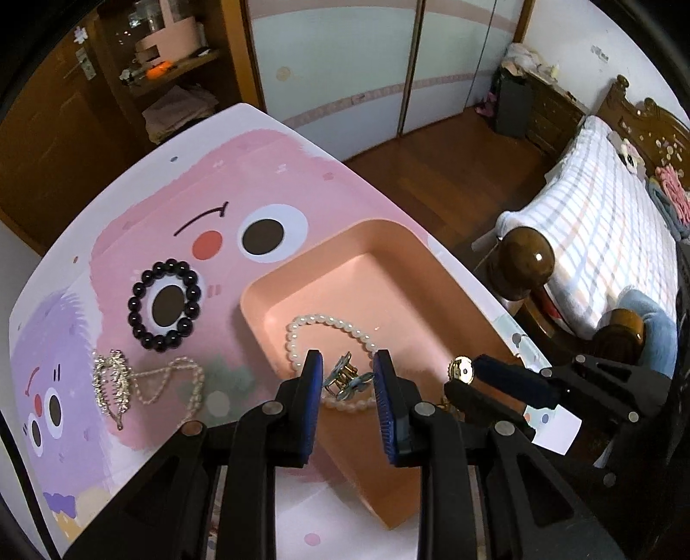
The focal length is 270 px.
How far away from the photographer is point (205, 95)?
0.711m

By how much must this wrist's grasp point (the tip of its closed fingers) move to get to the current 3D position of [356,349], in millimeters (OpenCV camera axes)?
(10, 7, 60)

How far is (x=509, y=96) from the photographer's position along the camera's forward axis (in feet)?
3.769

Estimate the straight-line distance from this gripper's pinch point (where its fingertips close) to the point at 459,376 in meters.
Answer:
0.071

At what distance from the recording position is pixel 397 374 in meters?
0.183

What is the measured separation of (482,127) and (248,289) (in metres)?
2.031

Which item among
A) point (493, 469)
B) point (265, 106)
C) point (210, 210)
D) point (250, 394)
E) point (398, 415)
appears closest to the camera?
point (493, 469)

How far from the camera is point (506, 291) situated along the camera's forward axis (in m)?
0.405

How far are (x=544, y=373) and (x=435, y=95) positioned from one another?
5.327 feet

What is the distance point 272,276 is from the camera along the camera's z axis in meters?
0.172

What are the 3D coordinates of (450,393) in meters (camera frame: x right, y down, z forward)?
(0.060, 0.057, 0.132)

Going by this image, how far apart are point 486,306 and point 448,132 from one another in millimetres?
1641

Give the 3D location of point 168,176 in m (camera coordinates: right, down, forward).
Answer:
(-0.237, -0.157, 0.278)

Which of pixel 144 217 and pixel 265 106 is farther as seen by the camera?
pixel 265 106

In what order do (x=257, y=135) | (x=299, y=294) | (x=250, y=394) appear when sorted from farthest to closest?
(x=257, y=135)
(x=299, y=294)
(x=250, y=394)

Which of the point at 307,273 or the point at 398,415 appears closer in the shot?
the point at 398,415

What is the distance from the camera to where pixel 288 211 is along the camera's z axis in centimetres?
24.6

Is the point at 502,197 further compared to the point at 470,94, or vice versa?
the point at 470,94

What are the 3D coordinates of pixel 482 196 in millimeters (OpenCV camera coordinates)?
(697, -483, 1138)

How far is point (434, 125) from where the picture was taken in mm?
1395

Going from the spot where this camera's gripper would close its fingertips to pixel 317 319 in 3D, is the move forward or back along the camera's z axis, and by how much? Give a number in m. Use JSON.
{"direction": "forward", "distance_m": 0.066}

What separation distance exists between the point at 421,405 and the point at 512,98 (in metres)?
2.057

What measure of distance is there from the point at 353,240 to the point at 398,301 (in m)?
0.059

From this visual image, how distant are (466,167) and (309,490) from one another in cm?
152.1

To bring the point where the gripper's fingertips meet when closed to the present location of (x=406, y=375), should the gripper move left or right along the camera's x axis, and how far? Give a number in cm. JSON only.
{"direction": "right", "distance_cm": 4.6}

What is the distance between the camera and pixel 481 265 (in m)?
0.457

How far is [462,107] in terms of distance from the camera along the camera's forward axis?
4.640 ft
